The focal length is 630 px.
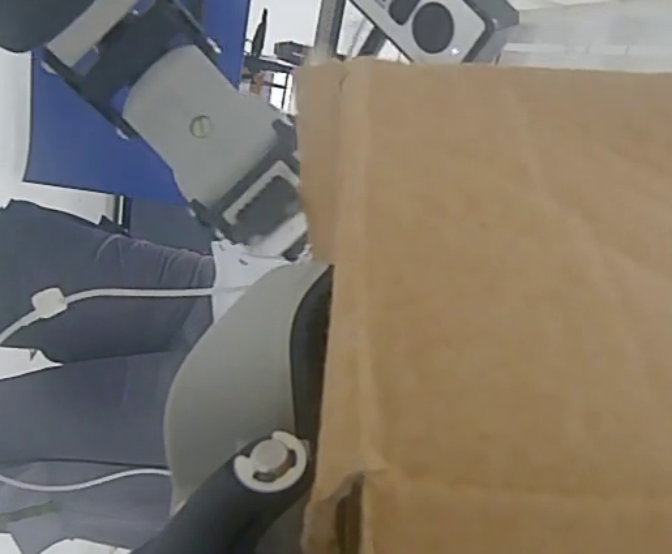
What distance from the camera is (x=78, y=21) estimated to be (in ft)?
0.700

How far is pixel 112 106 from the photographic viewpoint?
0.237 meters

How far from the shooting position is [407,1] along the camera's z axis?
24.8 cm

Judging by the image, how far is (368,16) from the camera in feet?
0.843

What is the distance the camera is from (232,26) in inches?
25.15
